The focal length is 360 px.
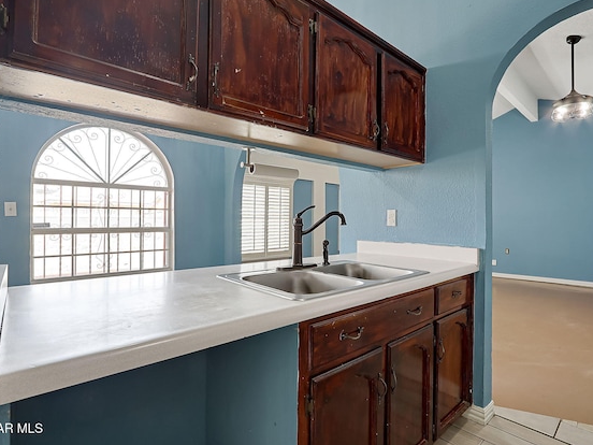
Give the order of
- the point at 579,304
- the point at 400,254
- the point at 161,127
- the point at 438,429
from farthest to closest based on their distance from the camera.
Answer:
the point at 579,304
the point at 400,254
the point at 438,429
the point at 161,127

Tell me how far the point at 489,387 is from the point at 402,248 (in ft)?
3.21

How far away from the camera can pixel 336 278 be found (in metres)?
1.58

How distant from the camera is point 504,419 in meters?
2.08

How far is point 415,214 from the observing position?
94.1 inches

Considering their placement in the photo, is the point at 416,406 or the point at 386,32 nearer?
the point at 416,406

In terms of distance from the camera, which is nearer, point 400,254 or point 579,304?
point 400,254

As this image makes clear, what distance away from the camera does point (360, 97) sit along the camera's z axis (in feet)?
5.98

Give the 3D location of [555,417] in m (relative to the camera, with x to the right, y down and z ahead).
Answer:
(1.57, 1.18, 2.10)

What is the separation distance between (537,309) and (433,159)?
3605 mm

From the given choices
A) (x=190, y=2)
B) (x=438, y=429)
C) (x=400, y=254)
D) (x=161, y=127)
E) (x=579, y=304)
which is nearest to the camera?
(x=190, y=2)

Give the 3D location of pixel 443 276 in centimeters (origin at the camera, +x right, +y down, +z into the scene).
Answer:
(73, 27, 174)

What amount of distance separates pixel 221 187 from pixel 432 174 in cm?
399

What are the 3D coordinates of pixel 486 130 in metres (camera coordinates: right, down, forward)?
(1.16, -0.56, 2.13)

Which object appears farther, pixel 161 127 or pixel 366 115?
pixel 366 115

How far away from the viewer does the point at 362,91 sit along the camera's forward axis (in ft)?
6.01

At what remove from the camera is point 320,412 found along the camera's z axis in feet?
3.73

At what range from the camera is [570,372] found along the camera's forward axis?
273 cm

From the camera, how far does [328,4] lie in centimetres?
161

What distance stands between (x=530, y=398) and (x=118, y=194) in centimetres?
493

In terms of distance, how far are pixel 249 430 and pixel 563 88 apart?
687 cm

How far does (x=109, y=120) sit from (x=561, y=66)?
18.3 ft

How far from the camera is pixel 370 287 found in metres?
1.32
